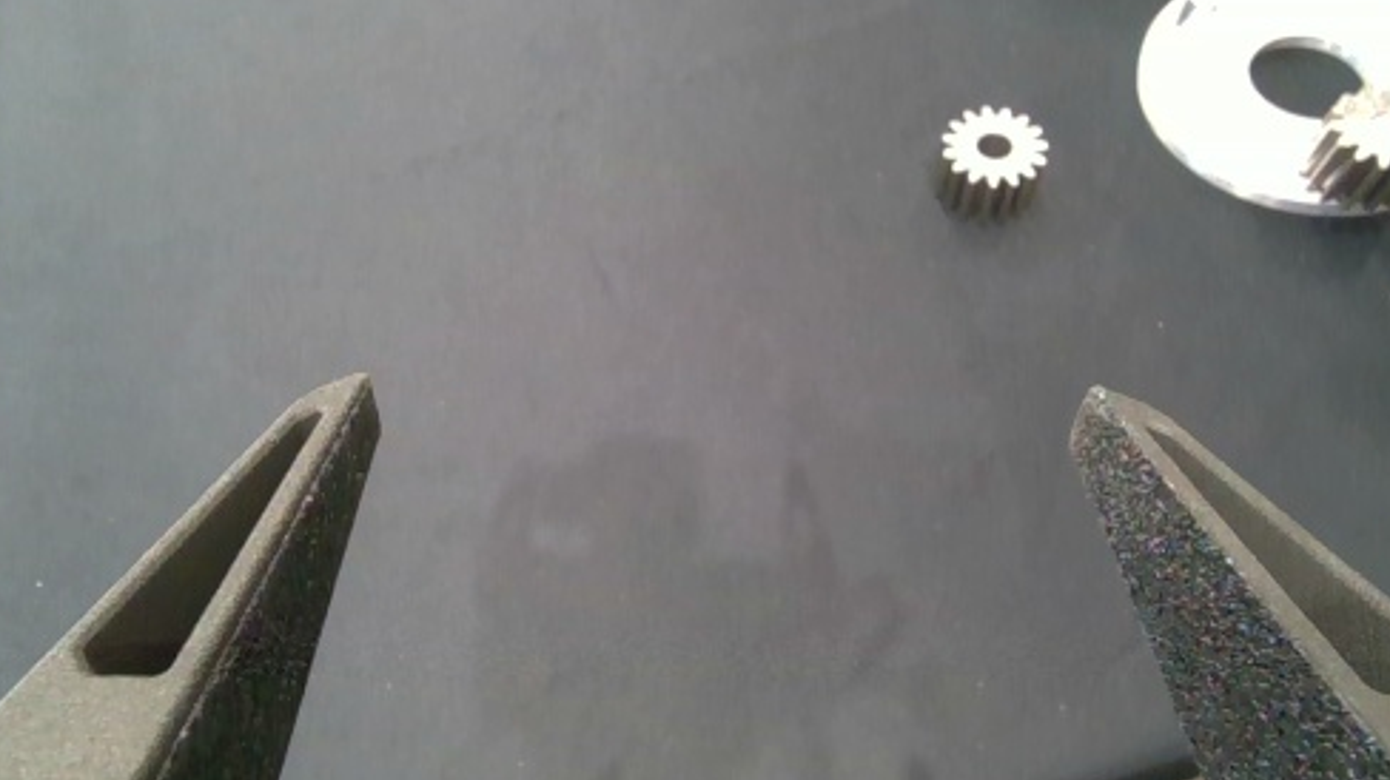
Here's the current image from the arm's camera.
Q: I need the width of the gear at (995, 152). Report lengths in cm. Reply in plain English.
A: My estimate is 4.0 centimeters.
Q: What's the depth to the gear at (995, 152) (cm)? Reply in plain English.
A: I'd say 39.3 centimeters.
